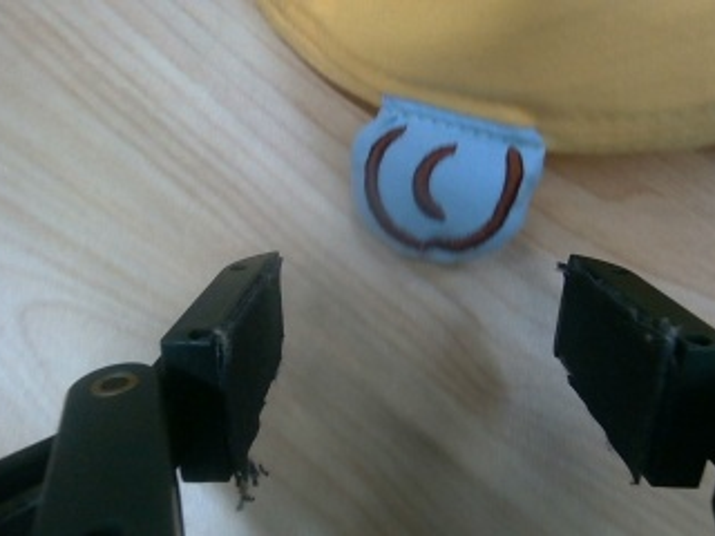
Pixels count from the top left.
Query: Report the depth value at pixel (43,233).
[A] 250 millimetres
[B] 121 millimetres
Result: [B]
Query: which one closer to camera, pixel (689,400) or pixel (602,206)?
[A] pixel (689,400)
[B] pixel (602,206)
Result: [A]
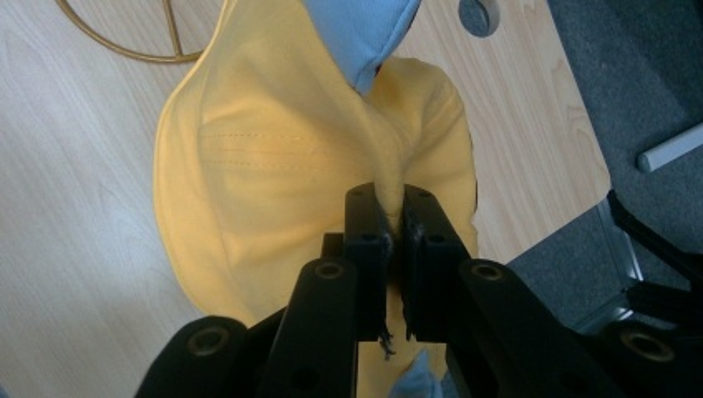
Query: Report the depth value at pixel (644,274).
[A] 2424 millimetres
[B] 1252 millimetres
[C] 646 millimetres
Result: [B]
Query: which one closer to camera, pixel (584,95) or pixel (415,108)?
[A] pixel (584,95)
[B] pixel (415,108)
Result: [B]
